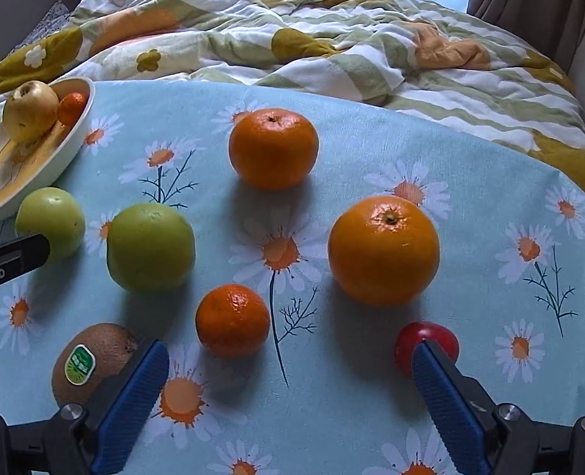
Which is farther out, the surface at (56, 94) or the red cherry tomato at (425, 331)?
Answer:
the surface at (56, 94)
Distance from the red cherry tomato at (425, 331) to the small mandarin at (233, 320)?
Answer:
0.092 m
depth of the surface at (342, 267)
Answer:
0.158 m
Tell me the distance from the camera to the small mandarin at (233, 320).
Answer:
0.145 m
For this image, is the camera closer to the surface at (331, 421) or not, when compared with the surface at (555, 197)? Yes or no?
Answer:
yes
